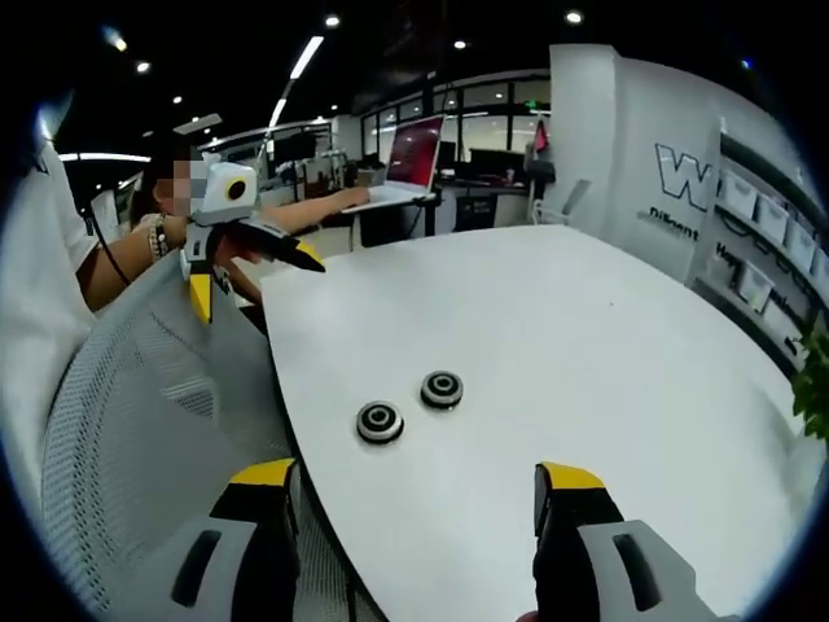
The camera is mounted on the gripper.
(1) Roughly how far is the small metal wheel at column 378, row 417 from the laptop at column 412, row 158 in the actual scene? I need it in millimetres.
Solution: about 750 millimetres
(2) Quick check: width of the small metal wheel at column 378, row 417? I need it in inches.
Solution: about 1.7 inches
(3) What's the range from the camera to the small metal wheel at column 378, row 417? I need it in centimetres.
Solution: about 23.9 centimetres
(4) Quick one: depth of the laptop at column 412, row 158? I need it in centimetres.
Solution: about 70.0 centimetres
